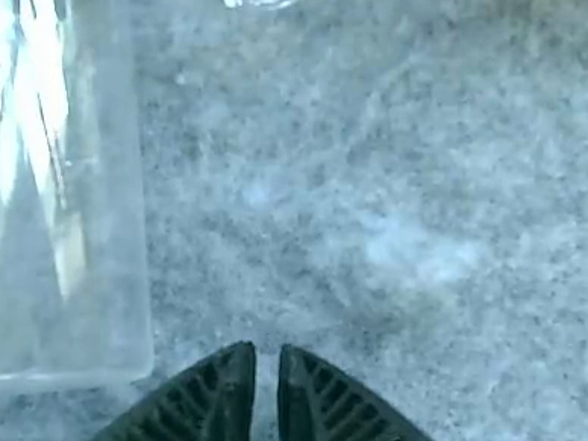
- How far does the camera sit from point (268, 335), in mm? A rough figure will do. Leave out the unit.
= 136
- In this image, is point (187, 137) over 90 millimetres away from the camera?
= yes
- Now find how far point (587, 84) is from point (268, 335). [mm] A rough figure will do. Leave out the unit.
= 84
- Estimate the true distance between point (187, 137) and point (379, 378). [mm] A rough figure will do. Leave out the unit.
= 63
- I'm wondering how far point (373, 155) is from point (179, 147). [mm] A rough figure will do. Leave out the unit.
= 40
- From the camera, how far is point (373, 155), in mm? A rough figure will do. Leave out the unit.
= 142
